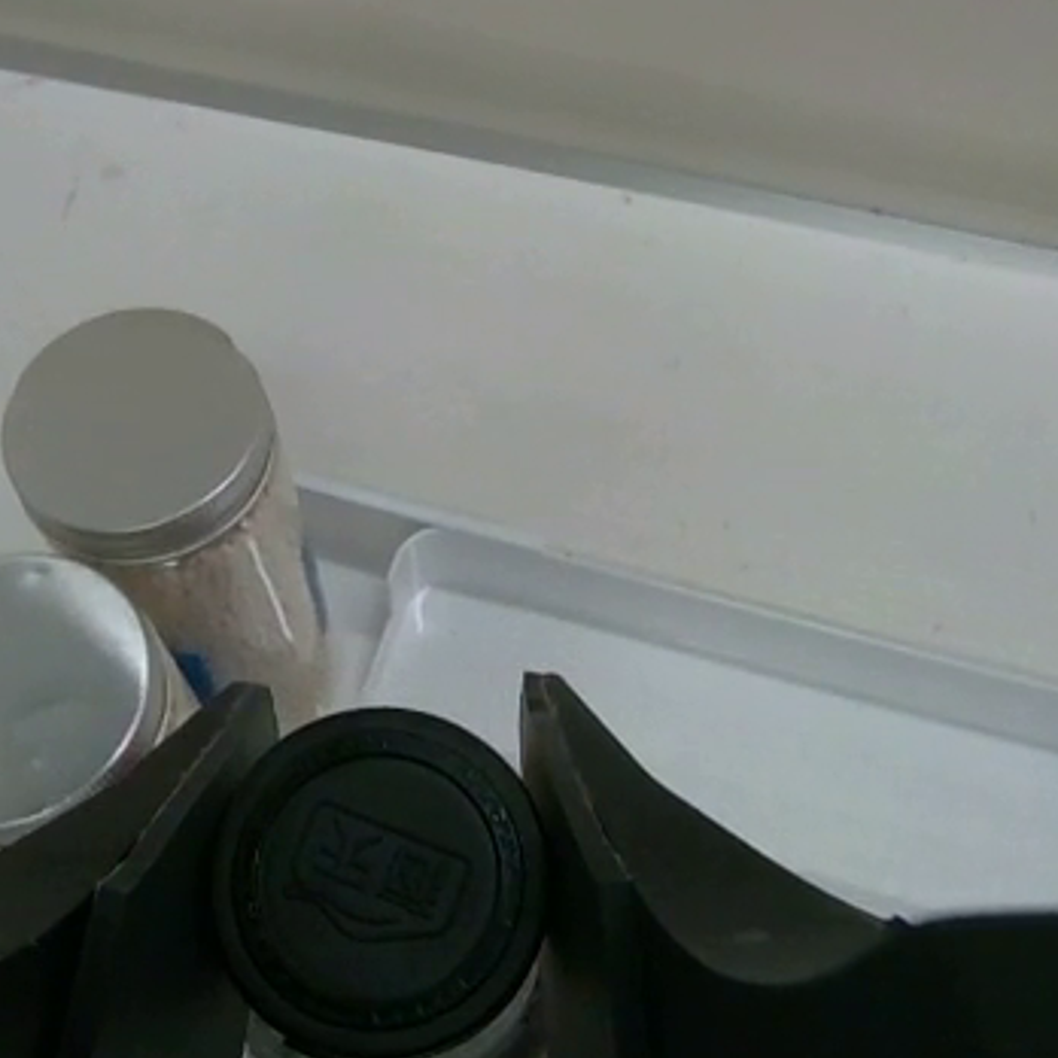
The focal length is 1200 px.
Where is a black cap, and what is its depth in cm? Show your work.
Pixel: (381, 907)
Edge pixels: (217, 884), (542, 884)
Size in the image = 542 - 217 = 325 px
Actual size ≈ 2.9 cm
Distance = focal length × actual size / size in the image = 1200 × 2.9 / 325 = 10.7 cm
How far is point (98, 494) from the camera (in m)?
0.248
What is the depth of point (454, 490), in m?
0.421
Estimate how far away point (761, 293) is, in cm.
45.8
